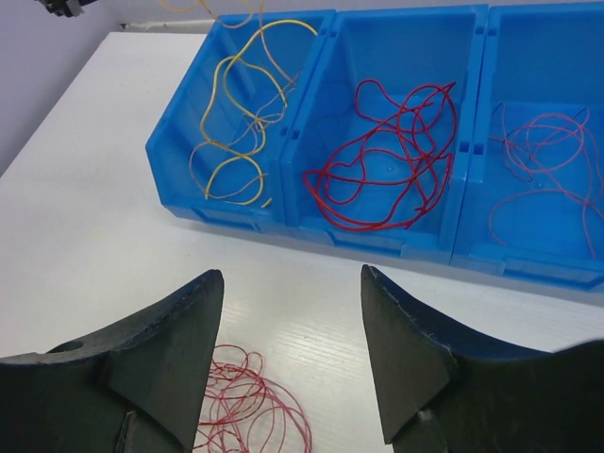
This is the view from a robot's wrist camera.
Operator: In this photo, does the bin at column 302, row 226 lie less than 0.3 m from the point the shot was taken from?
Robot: nope
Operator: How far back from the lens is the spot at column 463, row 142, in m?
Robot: 0.291
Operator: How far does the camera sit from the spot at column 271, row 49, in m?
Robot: 0.453
